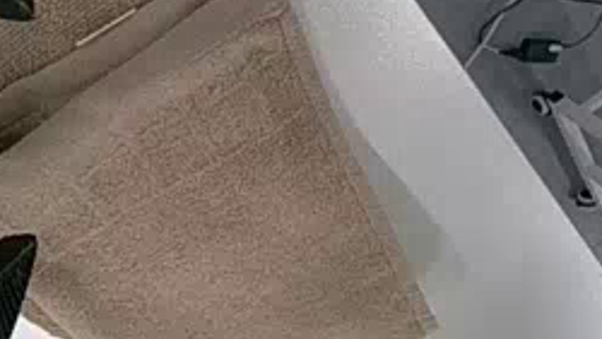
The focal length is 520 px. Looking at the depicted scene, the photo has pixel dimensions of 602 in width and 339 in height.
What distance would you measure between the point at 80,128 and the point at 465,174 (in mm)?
212

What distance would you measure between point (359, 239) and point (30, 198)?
17.0 centimetres

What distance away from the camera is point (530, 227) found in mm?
353

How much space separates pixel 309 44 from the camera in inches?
9.18

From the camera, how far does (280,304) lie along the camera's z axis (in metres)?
0.31

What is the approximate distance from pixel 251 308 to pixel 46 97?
0.17m

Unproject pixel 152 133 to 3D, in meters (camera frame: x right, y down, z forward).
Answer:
(-0.064, -0.016, 0.221)

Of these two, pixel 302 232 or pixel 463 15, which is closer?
pixel 302 232

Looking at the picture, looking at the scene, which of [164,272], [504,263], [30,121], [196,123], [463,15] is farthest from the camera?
[463,15]

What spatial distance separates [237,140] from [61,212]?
0.09 m

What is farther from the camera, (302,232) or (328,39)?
(302,232)

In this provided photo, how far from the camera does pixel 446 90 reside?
27.2cm

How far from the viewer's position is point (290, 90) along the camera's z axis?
235mm

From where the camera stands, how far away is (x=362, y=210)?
28.4 cm

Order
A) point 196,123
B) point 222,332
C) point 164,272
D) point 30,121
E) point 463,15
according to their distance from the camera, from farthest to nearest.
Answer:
point 463,15, point 222,332, point 164,272, point 196,123, point 30,121

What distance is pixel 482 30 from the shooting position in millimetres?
1236

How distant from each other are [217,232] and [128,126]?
8.0cm

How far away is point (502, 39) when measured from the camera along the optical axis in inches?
49.85

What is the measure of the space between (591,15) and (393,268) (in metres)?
1.26

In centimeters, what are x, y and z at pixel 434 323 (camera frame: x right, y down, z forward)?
(8.0, 9.4, 34.4)

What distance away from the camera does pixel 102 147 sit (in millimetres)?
209

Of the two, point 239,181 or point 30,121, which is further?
point 239,181

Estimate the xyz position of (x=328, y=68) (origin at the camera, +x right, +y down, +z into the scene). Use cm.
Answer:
(1.2, -4.7, 24.3)
